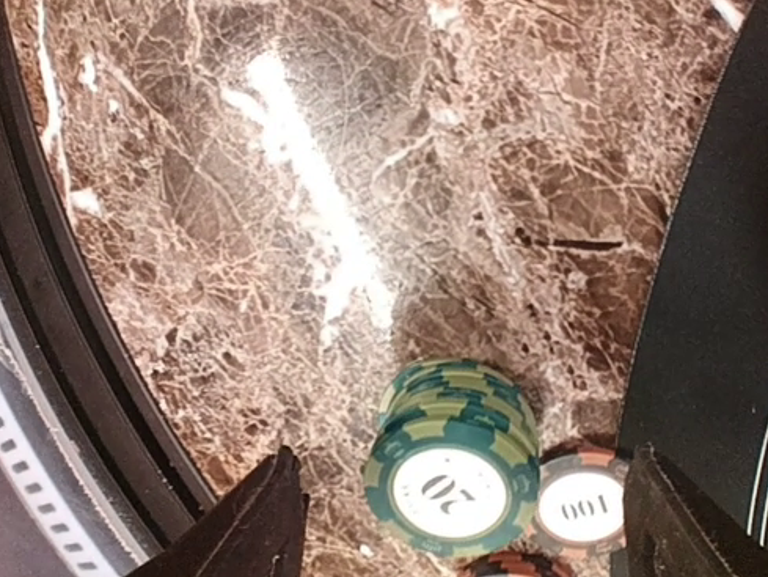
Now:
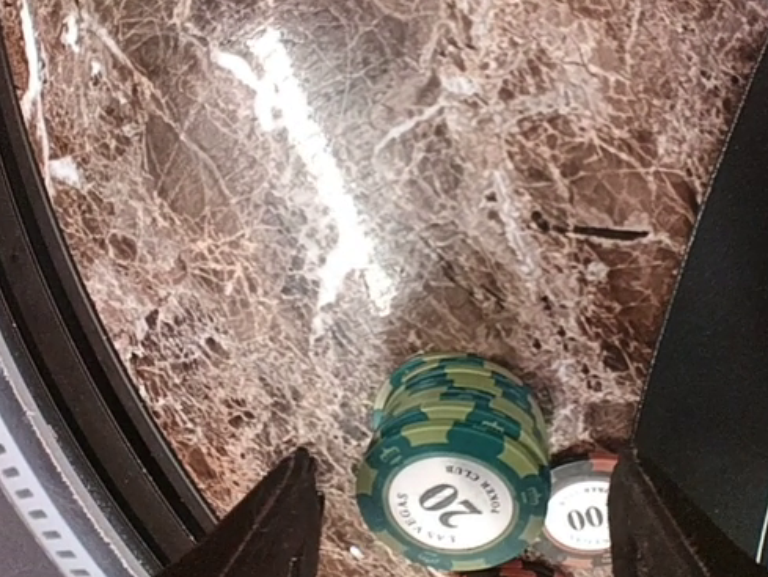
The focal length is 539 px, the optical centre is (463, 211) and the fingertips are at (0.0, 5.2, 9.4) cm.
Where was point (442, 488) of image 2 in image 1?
[441, 478]
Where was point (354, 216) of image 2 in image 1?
[356, 237]
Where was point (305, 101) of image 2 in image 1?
[309, 134]
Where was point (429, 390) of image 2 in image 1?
[427, 391]
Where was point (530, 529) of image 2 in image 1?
[522, 515]
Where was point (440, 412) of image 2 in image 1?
[437, 409]
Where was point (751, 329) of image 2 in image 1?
[724, 327]
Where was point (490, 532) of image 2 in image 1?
[486, 518]
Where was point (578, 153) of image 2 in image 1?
[555, 173]
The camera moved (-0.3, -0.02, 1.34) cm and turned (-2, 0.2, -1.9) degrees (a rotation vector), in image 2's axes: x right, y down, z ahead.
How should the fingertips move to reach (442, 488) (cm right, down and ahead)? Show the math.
In image 1: (441, 478)
Lens distortion: large, but it has little effect on this depth
With the camera's turn undone = (441, 478) rotated by (2, -0.2, 1.9) degrees = (431, 454)
Disparity in y = 454 - 488 = -34 px
Pixels from centre = 454 - 211 = 243 px
Depth = (focal length · move down - pixels from centre · move ahead) / disparity = (539 · (-0.02) - 243 · 1.34) / (-34) = (-10.78 - 325.62) / (-34) = -336.4 / (-34) = 9.9 cm
Right of the camera ≈ -0.4 cm
Down from the camera ≈ 5.6 cm
From the fingertips = (right, down, depth) - fingertips = (-0.4, 5.6, 9.9) - (0.0, 5.2, 9.4) = (-0.4, 0.4, 0.5) cm
Between the fingers? yes
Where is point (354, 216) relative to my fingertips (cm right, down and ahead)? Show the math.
In image 1: (356, 237)
Lens distortion: small
With the camera's turn undone = (356, 237) rotated by (2, -0.2, 1.9) degrees = (354, 215)
Disparity in y = 215 - 216 = -1 px, too small to triangulate
Depth ≈ 12.3 cm
Right of the camera = (x - centre x) · depth / focal length = (354 - 463) · 12.3 / 539 = -2.5 cm
Down from the camera = (y - centre y) · depth / focal length = (216 - 211) · 12.3 / 539 = 0.1 cm
From the fingertips = (right, down, depth) - fingertips = (-2.5, 0.1, 12.3) - (0.0, 5.2, 9.4) = (-2.5, -5.1, 2.9) cm
Between the fingers? no
